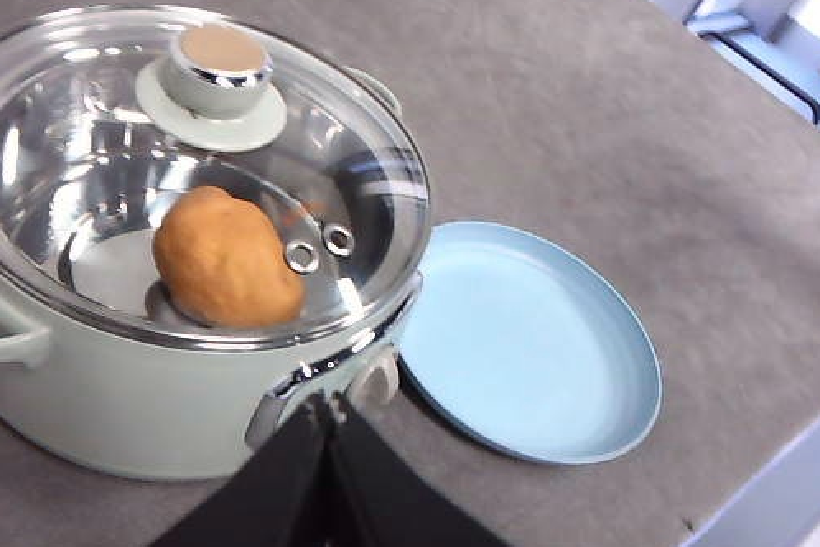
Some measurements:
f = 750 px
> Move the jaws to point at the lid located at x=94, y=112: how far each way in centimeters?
13.2 cm to the left / 0.4 cm up.
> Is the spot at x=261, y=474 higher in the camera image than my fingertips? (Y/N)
N.
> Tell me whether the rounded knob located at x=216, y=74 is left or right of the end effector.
Left.
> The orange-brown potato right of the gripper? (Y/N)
N.
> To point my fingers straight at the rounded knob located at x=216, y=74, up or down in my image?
Up.
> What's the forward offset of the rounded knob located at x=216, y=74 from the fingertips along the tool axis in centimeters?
21.5 cm.
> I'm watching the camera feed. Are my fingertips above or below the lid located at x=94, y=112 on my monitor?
Below.
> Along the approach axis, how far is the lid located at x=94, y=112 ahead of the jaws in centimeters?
31.8 cm.
